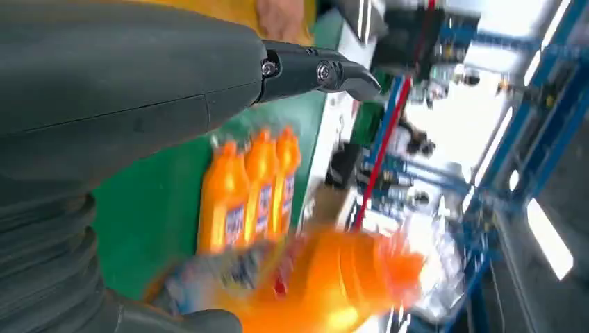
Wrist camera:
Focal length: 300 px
Given the surface at (273,28) and the surface at (387,110), return the one farther from the camera.
The surface at (387,110)
For this image, determine the depth of the surface at (382,114).
2.65 m
the depth at the surface at (207,244)?
0.52 m
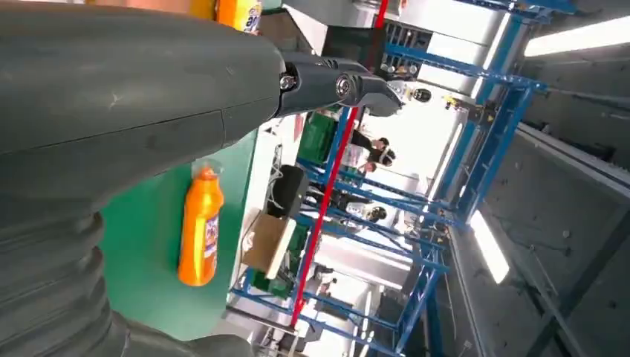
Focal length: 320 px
For this image, determine the depth of the surface at (111,218).
0.49 m
